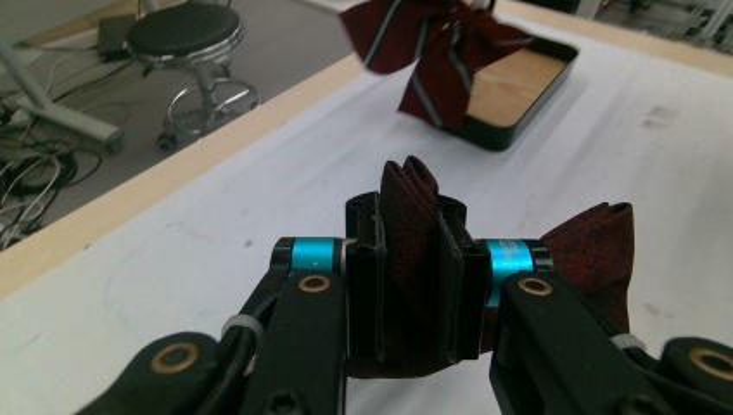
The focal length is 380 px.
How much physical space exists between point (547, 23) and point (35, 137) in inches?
67.74

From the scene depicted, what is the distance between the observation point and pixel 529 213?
11.93 inches

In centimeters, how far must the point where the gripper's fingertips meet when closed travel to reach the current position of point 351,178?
22.0

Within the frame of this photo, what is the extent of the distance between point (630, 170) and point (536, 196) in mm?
100

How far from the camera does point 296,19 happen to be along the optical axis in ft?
6.78

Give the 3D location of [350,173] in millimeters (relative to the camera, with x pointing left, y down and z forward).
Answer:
(15, -30, 334)

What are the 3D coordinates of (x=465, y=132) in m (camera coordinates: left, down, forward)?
(-0.094, -0.071, 0.354)

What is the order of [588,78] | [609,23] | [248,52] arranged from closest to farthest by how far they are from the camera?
[588,78] → [248,52] → [609,23]

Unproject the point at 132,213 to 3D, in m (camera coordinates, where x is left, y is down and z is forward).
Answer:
(0.200, 0.005, 0.318)

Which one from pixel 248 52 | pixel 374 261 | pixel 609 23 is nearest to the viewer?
pixel 374 261

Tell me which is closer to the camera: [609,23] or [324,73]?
[324,73]

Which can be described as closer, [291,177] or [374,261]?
[374,261]

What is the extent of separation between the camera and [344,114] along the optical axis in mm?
391

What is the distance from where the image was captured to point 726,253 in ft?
0.91

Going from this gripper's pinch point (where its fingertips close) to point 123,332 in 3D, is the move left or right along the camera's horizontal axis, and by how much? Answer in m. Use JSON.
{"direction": "left", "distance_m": 0.166}

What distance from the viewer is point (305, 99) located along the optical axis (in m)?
0.44

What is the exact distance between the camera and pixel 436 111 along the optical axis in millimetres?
336

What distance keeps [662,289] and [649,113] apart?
227 mm

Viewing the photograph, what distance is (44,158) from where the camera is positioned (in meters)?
1.31

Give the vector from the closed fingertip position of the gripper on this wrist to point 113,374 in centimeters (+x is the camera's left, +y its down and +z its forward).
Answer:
(16.2, 9.2, 11.0)

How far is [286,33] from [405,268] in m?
2.13

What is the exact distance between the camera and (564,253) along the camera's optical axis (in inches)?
3.99

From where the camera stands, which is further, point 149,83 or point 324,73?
point 149,83

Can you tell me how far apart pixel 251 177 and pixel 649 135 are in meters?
0.39

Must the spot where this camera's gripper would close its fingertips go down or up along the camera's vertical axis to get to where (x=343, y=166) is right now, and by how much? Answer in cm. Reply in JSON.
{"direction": "up", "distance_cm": 4.4}

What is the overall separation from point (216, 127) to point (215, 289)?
1.16 meters

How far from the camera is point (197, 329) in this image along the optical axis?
0.791ft
